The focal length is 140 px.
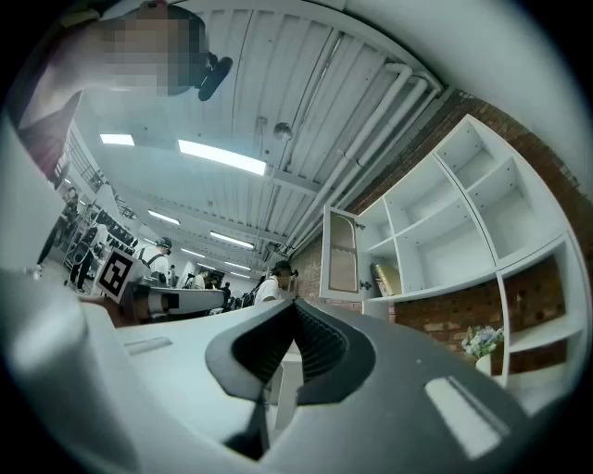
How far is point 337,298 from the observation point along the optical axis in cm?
73.0

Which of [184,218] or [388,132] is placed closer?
[388,132]

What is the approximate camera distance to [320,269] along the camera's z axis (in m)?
2.124

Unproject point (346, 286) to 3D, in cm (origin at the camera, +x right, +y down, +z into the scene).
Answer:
(29.1, 32.0, 77.7)

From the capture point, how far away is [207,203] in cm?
285.3

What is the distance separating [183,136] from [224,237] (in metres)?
2.520

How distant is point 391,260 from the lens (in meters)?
0.897

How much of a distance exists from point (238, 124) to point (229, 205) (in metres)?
1.798

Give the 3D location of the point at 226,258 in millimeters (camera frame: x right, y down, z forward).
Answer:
(-2180, 805, 4024)

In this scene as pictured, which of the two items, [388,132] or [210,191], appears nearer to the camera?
[388,132]

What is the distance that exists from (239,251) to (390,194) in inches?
158.81

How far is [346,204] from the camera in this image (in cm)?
190.0

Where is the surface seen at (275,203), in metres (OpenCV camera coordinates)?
(-0.404, -0.557, 2.583)

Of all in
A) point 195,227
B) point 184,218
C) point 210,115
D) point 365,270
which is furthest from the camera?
point 195,227

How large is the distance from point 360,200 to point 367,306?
1.257 metres

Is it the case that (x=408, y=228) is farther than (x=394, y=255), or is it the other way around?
(x=394, y=255)

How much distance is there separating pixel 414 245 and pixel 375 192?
0.844 metres

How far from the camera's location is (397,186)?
2.470ft

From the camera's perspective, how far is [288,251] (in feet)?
11.066

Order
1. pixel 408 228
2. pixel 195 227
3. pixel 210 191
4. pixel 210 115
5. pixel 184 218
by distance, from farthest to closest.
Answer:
pixel 195 227
pixel 184 218
pixel 210 191
pixel 210 115
pixel 408 228

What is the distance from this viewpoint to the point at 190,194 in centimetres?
265.1

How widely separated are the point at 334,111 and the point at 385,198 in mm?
1133

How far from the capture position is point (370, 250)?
33.93 inches
